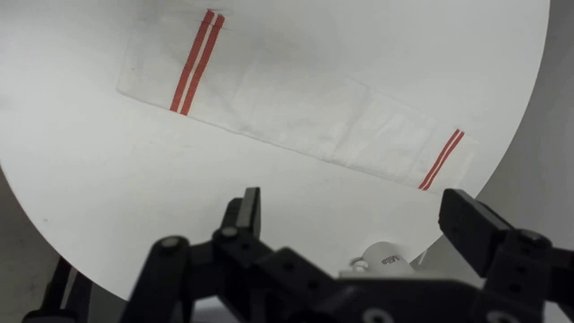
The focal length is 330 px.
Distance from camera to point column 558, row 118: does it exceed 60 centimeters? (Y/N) Y
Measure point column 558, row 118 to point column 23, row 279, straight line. 201.0 centimeters
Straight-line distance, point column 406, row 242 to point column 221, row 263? 70.6 centimeters
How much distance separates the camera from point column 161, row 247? 10.1 centimeters
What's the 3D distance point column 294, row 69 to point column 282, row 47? 3.5 centimeters
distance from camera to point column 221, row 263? 11.0 centimeters
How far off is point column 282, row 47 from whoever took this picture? 45.5 centimeters
